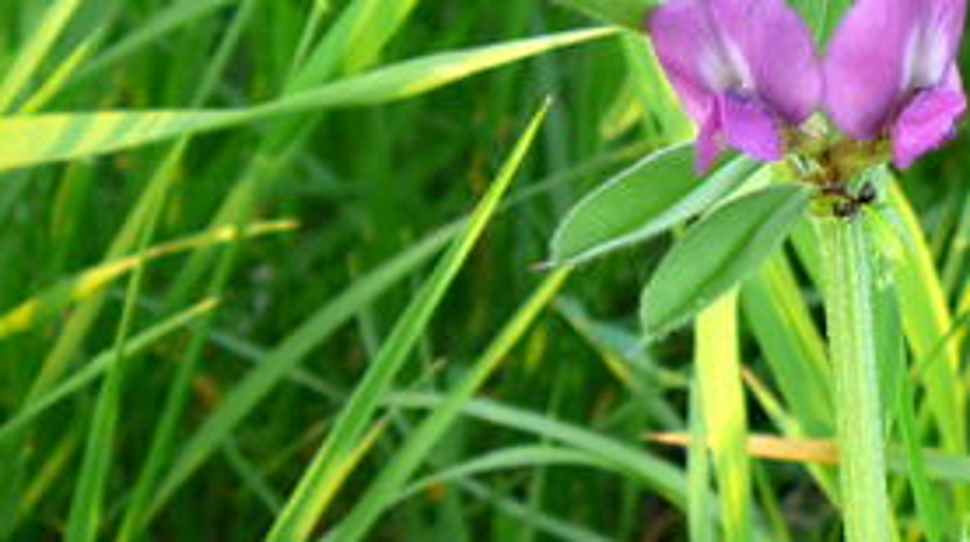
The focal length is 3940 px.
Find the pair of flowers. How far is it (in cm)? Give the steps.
Location: (814, 89)
Opposite edges: (667, 75), (957, 61)
Apparent span = sqrt((957 - 667)^2 + (75 - 61)^2) = 290 px
Real span: about 1.9 cm
Depth = focal length * real span / apparent span = 3940 * 1.9 / 290 = 25.8 cm
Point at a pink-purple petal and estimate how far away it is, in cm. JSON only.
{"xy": [901, 57], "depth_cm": 26.1}
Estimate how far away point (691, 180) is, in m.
0.276
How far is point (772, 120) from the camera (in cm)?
26.5
